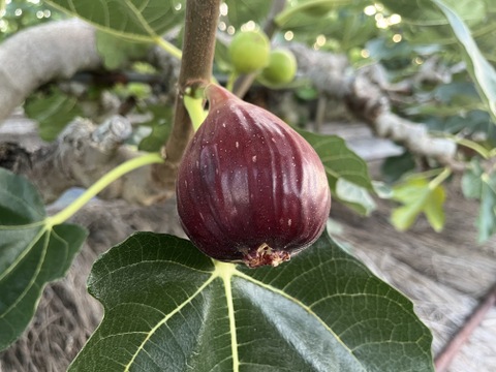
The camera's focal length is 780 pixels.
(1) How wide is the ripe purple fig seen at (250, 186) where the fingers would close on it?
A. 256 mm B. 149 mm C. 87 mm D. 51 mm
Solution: D.
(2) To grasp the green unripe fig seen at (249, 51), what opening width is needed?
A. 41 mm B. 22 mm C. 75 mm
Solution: B.
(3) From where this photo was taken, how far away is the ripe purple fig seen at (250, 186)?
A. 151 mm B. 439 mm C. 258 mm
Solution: C.
